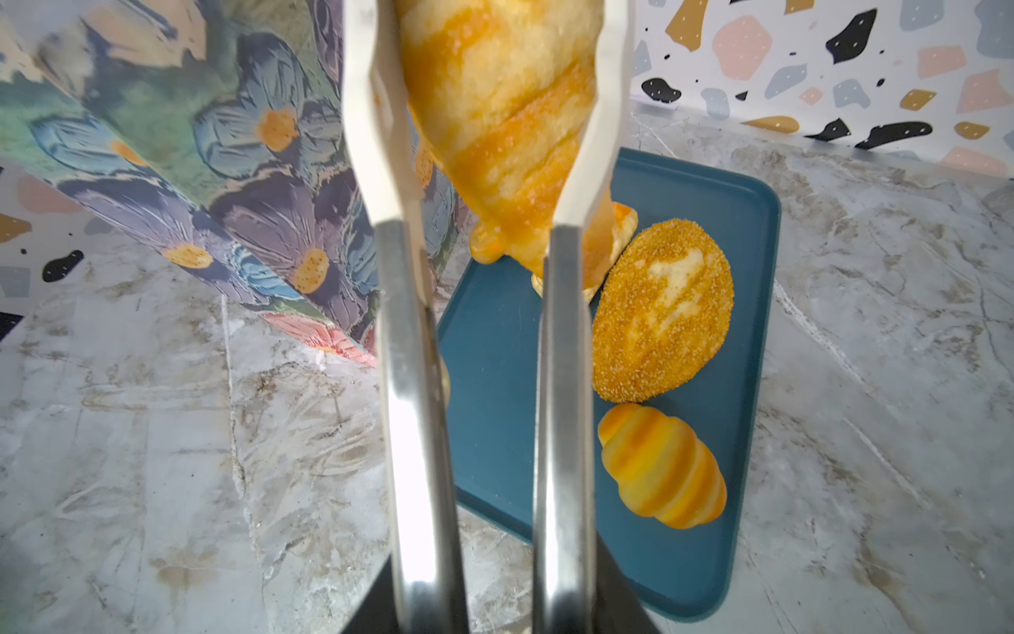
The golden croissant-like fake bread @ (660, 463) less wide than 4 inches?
yes
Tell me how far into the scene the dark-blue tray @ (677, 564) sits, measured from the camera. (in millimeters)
251 millimeters
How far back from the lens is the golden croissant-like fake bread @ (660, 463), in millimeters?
235 millimeters
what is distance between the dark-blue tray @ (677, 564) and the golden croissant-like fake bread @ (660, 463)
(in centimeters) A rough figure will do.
8 centimeters
